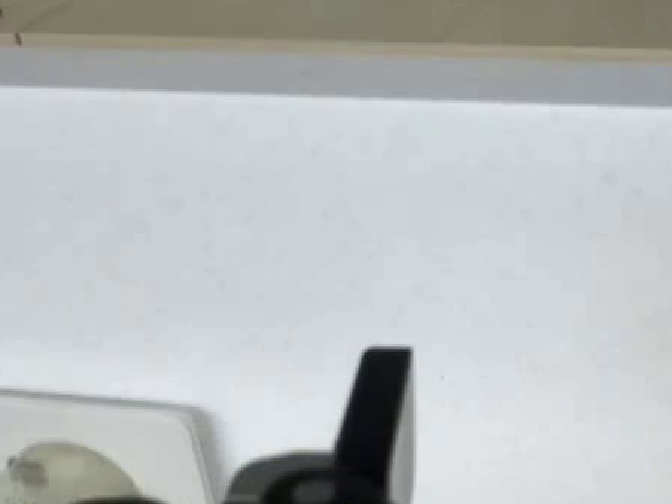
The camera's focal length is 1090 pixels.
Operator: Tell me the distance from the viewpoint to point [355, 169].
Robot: Point [355, 169] sits about 430 mm away.
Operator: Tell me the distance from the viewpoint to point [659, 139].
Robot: Point [659, 139] sits about 384 mm away.
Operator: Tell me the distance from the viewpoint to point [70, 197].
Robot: Point [70, 197] sits about 478 mm away.
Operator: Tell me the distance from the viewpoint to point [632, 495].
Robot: Point [632, 495] sits about 472 mm away.
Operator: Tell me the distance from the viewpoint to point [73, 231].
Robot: Point [73, 231] sits about 487 mm away.
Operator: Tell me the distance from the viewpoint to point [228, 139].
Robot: Point [228, 139] sits about 441 mm away.
